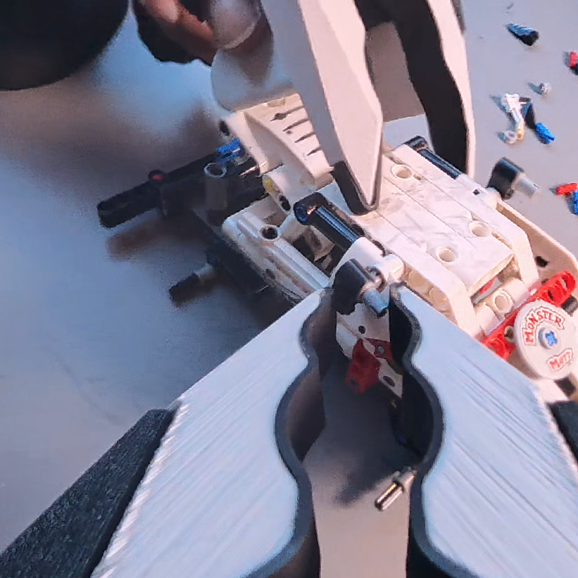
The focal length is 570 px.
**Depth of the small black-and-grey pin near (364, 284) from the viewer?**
It's roughly 5.9 in from the lens.

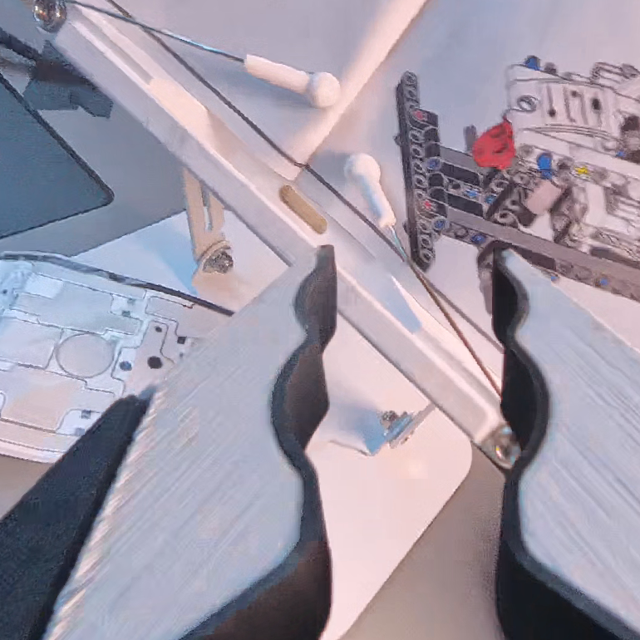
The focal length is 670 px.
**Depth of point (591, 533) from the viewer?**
It's roughly 2.8 in from the lens.

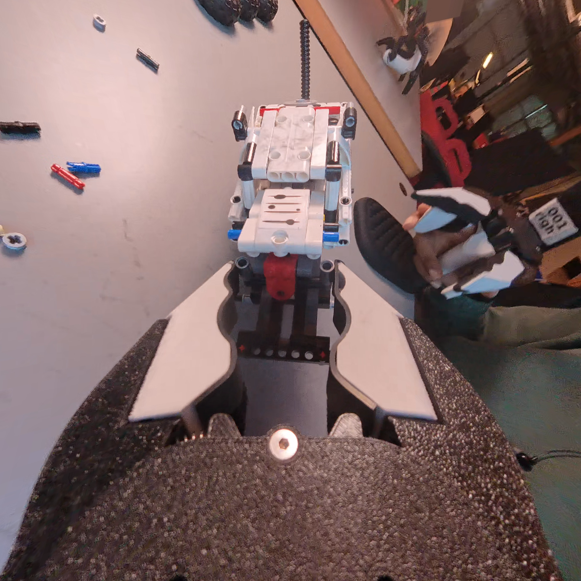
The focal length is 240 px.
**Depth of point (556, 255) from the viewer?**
It's roughly 147.0 in from the lens.

